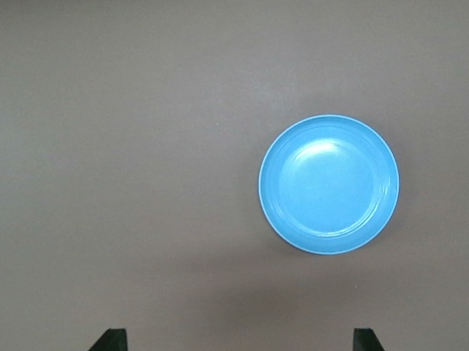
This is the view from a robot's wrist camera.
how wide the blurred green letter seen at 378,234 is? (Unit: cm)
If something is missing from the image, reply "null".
null

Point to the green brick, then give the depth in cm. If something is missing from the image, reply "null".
null

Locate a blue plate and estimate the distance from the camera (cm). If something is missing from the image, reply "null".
329,184, 55.5 centimeters

